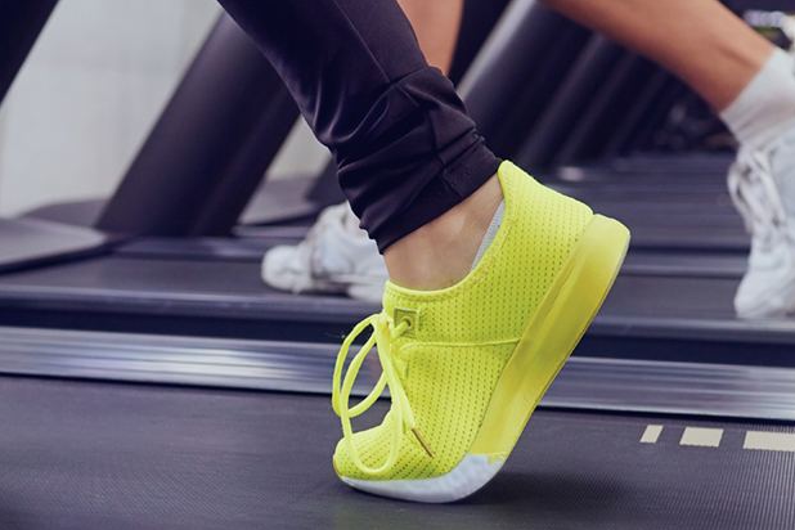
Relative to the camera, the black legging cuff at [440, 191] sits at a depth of 1.32 m.
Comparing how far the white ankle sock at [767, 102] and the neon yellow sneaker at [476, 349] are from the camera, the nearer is the neon yellow sneaker.
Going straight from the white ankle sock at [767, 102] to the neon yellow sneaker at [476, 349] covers 0.76 m.
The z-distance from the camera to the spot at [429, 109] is 1.32 m.
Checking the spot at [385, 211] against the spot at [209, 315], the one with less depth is the spot at [385, 211].
